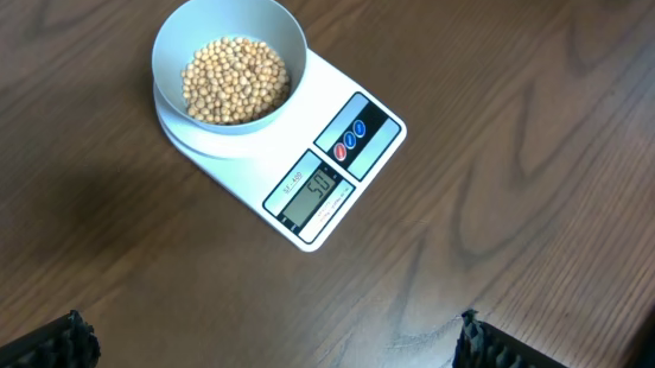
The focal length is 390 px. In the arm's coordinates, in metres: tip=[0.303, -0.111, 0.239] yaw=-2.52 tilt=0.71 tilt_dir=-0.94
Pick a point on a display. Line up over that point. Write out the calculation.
Display: at (318, 186)
Where the gripper would land: (278, 315)
Offset right in the picture ≈ 0.035 m
Offset up in the picture ≈ 0.111 m
Picture right, in the arm's axes = (cos(yaw), sin(yaw)) = (cos(-2.52), sin(-2.52)) = (-0.813, -0.582)
Picture up, in the arm's axes = (-sin(yaw), cos(yaw)) = (0.582, -0.813)
Move = offset right × picture right + offset up × picture up = 0.035 × (-0.813, -0.582) + 0.111 × (0.582, -0.813) = (0.036, -0.111) m
Goal = tip + move = (0.303, -0.111) + (0.036, -0.111) = (0.339, -0.222) m
Length of the move = √(0.036² + (-0.111)²) = 0.117 m
Lined up before the move (within 0.02 m)? 0.117 ≥ 0.02, so no
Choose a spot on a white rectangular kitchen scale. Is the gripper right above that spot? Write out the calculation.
White rectangular kitchen scale: at (297, 169)
Where the gripper would land: (278, 315)
Offset right in the picture ≈ 0.016 m
Offset up in the picture ≈ 0.125 m
Picture right, in the arm's axes = (cos(yaw), sin(yaw)) = (cos(-2.52), sin(-2.52)) = (-0.813, -0.582)
Picture up, in the arm's axes = (-sin(yaw), cos(yaw)) = (0.582, -0.813)
Move = offset right × picture right + offset up × picture up = 0.016 × (-0.813, -0.582) + 0.125 × (0.582, -0.813) = (0.060, -0.111) m
Goal = tip + move = (0.303, -0.111) + (0.060, -0.111) = (0.363, -0.222) m
Length of the move = √(0.060² + (-0.111)²) = 0.126 m
Lined up (within 0.02 m)? 0.126 ≥ 0.02, so no
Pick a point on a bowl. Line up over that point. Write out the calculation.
Bowl: at (231, 14)
Where the gripper would land: (278, 315)
Offset right in the picture ≈ -0.040 m
Offset up in the picture ≈ 0.246 m
Picture right, in the arm's axes = (cos(yaw), sin(yaw)) = (cos(-2.52), sin(-2.52)) = (-0.813, -0.582)
Picture up, in the arm's axes = (-sin(yaw), cos(yaw)) = (0.582, -0.813)
Move = offset right × picture right + offset up × picture up = -0.040 × (-0.813, -0.582) + 0.246 × (0.582, -0.813) = (0.176, -0.177) m
Goal = tip + move = (0.303, -0.111) + (0.176, -0.177) = (0.479, -0.288) m
Length of the move = √(0.176² + (-0.177)²) = 0.250 m
Lined up before the move (within 0.02 m)? 0.250 ≥ 0.02, so no
